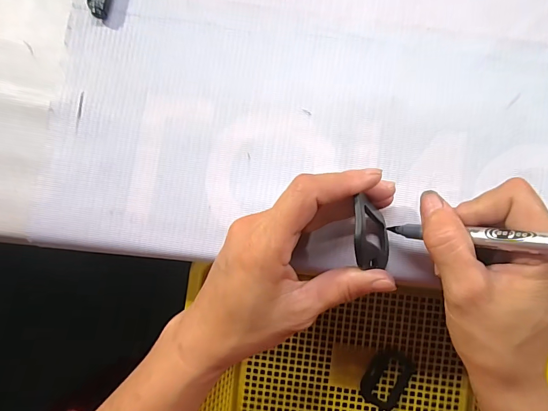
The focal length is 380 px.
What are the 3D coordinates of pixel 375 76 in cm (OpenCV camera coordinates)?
(7.0, -8.7, 25.4)

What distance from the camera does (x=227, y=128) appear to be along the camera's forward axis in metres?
0.26

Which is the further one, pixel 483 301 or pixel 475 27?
pixel 475 27

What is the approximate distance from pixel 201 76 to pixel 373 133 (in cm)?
12.3

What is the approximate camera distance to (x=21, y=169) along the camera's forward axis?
0.28 m

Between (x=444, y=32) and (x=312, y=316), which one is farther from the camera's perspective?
(x=444, y=32)

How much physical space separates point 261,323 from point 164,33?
8.15 inches

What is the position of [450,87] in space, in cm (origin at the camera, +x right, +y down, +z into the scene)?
(11.8, -7.9, 24.6)

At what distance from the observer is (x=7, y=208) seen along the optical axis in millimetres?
280

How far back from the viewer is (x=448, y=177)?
24.0 centimetres

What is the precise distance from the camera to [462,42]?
9.71 inches

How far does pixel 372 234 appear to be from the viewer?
0.24 m

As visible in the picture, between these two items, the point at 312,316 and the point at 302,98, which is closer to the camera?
the point at 312,316

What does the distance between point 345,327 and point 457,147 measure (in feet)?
0.77

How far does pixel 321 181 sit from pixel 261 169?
0.258ft

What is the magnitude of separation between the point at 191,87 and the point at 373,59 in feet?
0.41

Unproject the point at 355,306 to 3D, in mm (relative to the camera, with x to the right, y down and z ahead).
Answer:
(88, 109, 396)

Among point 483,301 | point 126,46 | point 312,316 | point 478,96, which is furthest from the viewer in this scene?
point 126,46

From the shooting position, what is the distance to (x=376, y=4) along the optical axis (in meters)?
0.26

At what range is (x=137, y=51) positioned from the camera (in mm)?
277

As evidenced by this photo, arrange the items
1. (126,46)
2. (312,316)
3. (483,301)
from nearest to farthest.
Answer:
(483,301) → (312,316) → (126,46)

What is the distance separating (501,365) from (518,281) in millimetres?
43

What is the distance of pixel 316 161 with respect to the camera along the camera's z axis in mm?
253
